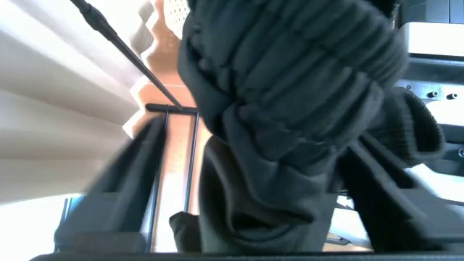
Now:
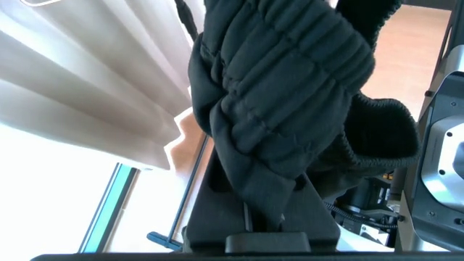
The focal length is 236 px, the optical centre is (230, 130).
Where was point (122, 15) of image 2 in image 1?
[11, 27]
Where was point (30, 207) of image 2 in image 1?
out of view
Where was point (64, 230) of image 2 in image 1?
out of view
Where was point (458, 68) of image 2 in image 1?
[409, 50]
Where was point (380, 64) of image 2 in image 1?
hidden
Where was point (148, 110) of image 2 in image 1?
[86, 130]
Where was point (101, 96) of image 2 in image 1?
[14, 134]
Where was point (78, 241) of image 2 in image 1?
out of view
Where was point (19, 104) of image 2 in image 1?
out of view
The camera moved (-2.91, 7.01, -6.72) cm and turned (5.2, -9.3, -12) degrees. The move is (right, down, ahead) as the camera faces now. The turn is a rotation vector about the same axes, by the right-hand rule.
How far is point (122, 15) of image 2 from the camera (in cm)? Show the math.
Same point in image 1: (11, 27)
Lens distortion: small
With the camera's turn undone = (11, 27) rotated by (-5.2, 9.3, 12) degrees = (99, 29)
Parallax in x = 99 - 122 = -23 px
Pixels from centre = 99 - 230 = -131 px
Depth = (focal length × move right - pixels from centre × move ahead) / parallax = (236 × (-2.91) - (-131) × (-6.72)) / (-23) = (-686.76 - 880.32) / (-23) = -1567.08 / (-23) = 68.1 cm
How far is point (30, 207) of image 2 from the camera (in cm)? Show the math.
Same point in image 1: out of view, so can't triangulate
Depth ≈ 87.2 cm
